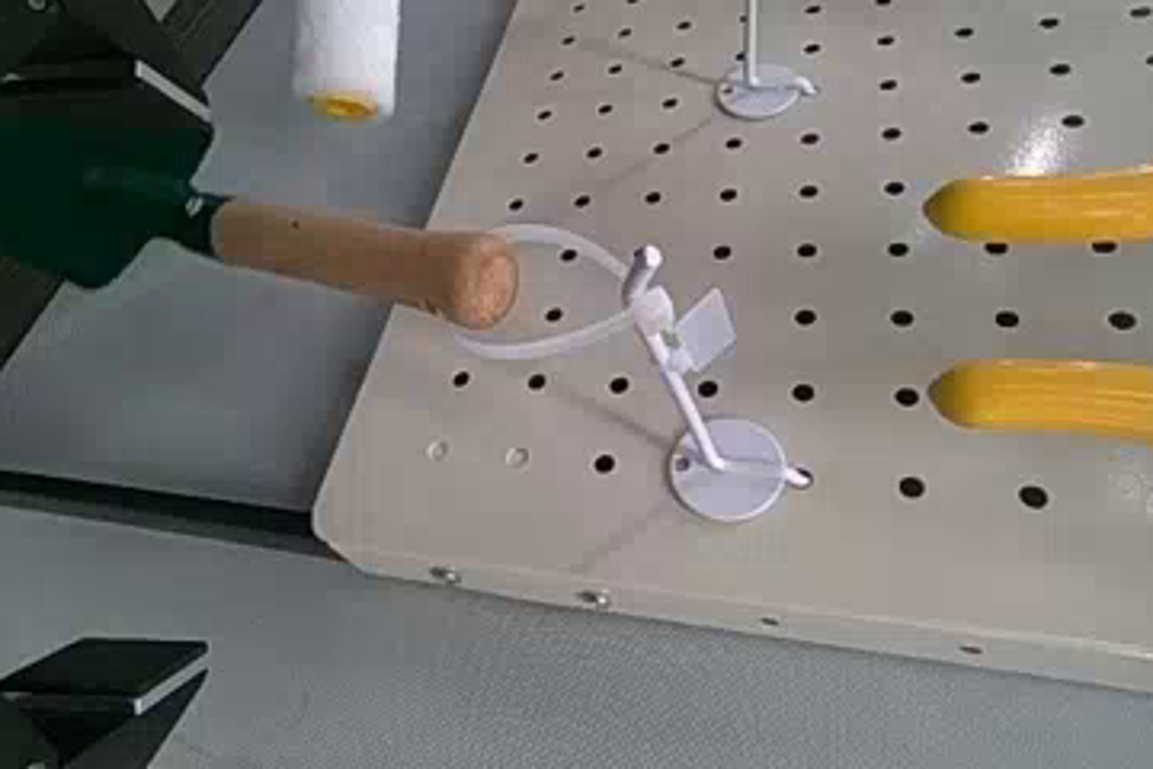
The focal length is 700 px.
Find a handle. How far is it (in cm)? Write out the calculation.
Pixel: (1151, 200)
Opposite edges: (1073, 176), (1079, 240)
Span in the image = sqrt((1079 - 1073)**2 + (240 - 176)**2) = 64 px
Actual span ~ 1.1 cm
Distance from the camera = focal length * actual span / span in the image = 700 * 1.1 / 64 = 12.0 cm
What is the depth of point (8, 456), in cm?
33.5
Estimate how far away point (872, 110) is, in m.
0.267
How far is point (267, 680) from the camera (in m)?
0.239
